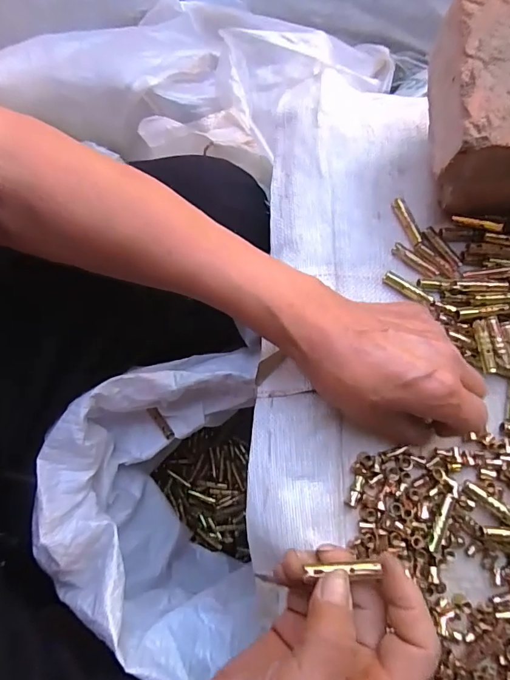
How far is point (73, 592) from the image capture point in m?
0.388

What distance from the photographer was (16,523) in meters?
0.449

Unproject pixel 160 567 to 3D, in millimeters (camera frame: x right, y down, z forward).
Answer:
(-105, 252, 488)

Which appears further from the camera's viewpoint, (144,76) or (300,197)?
(144,76)

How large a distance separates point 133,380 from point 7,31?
2.157 feet

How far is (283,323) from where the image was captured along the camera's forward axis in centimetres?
25.7

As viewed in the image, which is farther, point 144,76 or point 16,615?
point 144,76

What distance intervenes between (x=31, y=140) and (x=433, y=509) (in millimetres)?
335

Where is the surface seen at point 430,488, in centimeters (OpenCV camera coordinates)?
(12.1, 10.3, 30.5)

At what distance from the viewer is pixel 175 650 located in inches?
13.77

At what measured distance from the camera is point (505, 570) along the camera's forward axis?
29.4 centimetres

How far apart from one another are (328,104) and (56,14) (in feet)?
1.839

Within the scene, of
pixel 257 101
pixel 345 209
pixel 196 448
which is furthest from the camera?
pixel 196 448

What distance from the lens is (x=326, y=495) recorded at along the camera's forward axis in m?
0.301

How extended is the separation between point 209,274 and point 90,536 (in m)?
0.253

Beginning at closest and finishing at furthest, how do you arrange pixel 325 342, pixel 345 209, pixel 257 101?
pixel 325 342, pixel 345 209, pixel 257 101

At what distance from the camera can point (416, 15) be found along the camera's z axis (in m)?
0.621

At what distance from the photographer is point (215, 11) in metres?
0.662

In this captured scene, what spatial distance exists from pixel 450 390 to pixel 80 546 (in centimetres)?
31.2

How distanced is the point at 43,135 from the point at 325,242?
0.660 ft

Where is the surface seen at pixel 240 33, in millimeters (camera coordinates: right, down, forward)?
(-15, -332, 476)

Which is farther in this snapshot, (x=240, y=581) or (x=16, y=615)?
(x=240, y=581)

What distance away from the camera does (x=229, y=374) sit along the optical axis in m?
0.391
